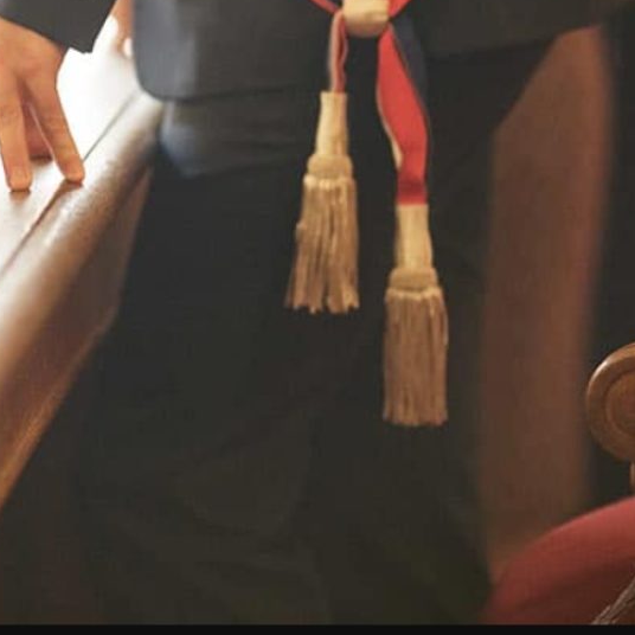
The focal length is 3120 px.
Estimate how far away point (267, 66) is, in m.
2.309
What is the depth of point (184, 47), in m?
2.311
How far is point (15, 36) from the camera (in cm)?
208.7
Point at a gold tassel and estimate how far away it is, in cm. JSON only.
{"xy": [327, 219], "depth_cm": 227.9}
